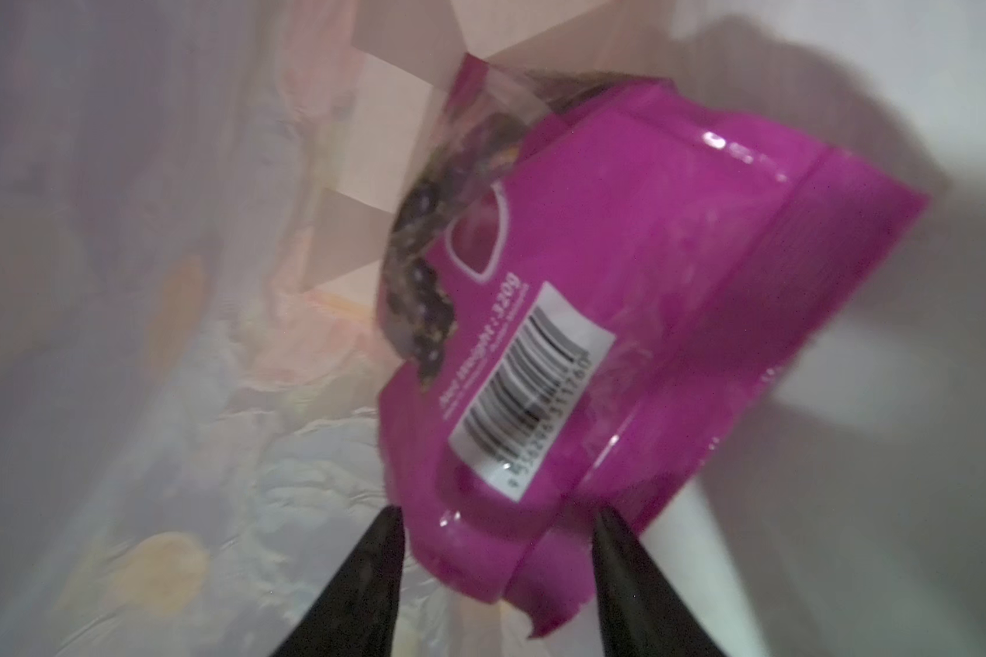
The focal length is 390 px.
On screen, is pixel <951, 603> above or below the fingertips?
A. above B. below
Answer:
B.
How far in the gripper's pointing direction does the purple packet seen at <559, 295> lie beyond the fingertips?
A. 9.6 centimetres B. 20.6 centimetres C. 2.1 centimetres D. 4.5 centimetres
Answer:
C.
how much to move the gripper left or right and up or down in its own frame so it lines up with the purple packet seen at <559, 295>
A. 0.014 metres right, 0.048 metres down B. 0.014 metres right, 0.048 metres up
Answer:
B.
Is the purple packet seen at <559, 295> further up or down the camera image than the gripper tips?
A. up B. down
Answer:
A.
